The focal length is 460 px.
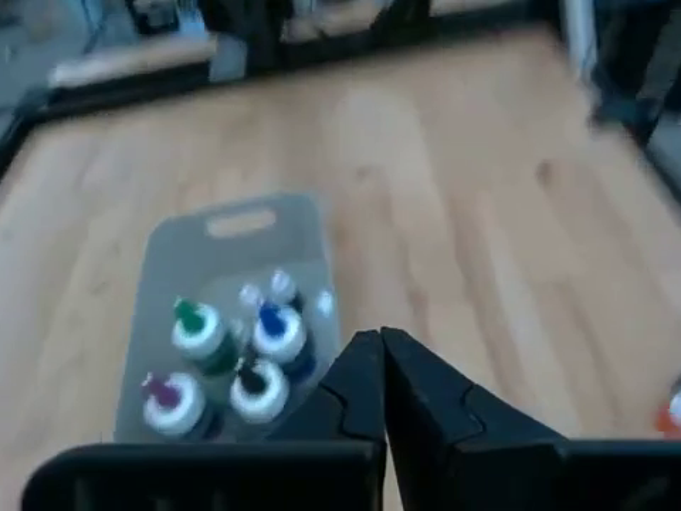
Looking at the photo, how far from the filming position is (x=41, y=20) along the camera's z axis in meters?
3.174

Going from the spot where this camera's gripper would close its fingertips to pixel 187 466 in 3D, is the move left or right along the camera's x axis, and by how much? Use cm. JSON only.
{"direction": "left", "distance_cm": 2.0}

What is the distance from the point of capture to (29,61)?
2.825 m

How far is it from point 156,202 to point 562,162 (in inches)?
16.40

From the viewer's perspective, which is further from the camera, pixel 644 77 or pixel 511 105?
pixel 644 77

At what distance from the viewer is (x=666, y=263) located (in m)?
0.348

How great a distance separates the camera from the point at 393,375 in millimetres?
85

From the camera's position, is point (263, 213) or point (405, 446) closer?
point (405, 446)

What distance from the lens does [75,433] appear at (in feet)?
1.138

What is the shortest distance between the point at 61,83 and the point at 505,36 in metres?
0.641

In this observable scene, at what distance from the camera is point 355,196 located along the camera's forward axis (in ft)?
1.488

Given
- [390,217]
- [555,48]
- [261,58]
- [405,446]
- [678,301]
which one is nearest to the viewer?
[405,446]

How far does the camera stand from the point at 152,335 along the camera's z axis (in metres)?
0.324

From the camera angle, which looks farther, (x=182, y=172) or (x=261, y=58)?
(x=261, y=58)

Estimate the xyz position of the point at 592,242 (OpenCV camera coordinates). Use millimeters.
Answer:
(203, -11, 372)

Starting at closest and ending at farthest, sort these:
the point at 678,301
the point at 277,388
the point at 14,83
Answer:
the point at 277,388, the point at 678,301, the point at 14,83

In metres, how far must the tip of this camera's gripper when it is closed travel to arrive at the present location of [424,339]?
0.245

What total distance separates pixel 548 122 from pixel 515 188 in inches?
3.99

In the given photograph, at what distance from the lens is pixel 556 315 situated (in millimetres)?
338

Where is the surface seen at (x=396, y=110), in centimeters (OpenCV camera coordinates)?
(6.4, -16.6, 52.9)

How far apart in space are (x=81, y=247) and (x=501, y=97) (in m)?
0.481

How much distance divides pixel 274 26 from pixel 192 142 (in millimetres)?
186

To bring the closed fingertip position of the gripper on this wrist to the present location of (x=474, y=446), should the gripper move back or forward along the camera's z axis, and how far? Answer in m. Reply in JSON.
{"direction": "back", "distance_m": 0.054}

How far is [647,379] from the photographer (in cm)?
29.9

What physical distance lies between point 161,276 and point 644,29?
25.61 inches

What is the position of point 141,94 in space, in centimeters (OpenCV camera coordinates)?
(-27.5, -22.2, 62.7)

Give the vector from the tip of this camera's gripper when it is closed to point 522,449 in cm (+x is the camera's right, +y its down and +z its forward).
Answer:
(0.9, -0.2, -6.7)
